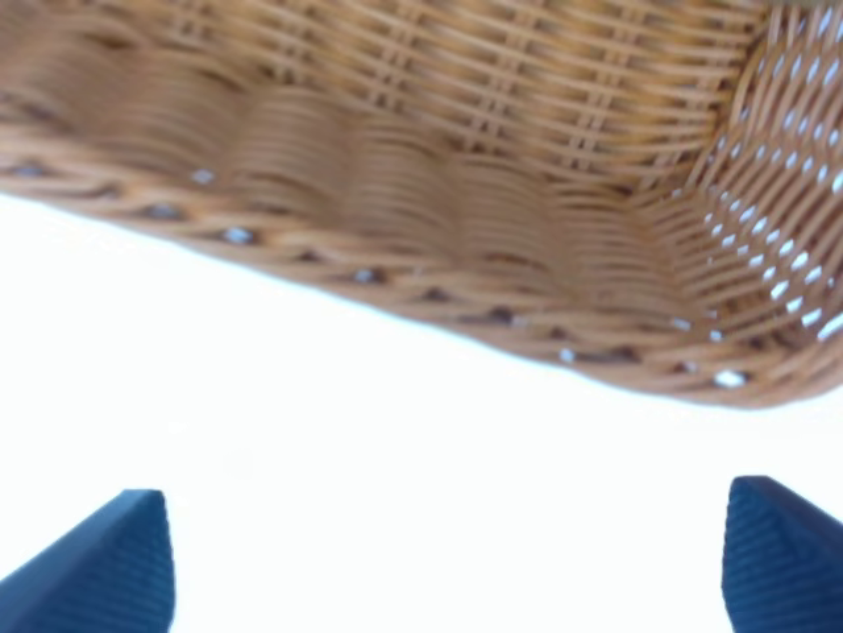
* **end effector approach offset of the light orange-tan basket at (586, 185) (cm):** 12.5
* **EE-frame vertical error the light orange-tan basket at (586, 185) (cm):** 2.3 up
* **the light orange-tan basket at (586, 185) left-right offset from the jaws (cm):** 4.4 right
